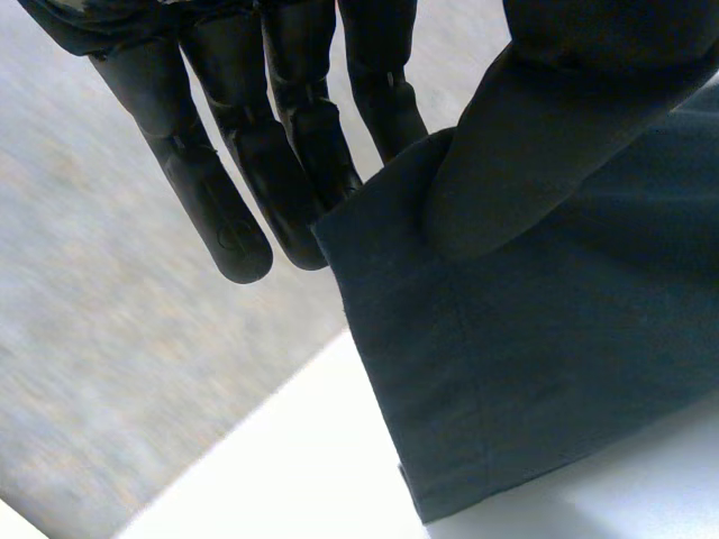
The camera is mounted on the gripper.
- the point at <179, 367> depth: 23.7 inches
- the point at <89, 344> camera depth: 22.4 inches
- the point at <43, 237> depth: 21.5 inches
